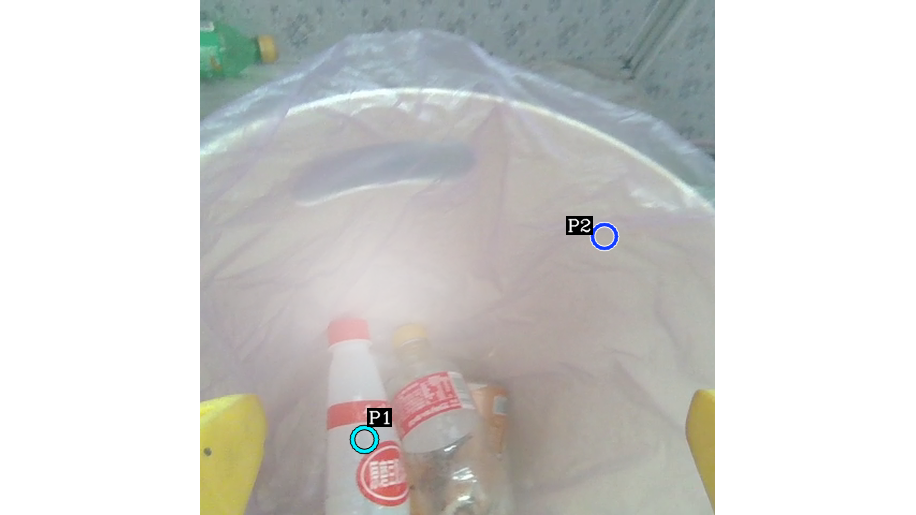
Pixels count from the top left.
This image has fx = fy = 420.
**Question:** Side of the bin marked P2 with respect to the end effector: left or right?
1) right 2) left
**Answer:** 1) right

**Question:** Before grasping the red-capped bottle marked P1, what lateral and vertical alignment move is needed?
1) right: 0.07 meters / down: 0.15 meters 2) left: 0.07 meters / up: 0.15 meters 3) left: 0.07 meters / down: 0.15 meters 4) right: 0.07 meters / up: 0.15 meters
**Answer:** 3) left: 0.07 meters / down: 0.15 meters

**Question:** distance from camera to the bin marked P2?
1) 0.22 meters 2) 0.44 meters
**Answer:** 1) 0.22 meters

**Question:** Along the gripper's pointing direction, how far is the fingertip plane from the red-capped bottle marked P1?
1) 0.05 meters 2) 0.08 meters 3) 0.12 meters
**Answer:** 3) 0.12 meters

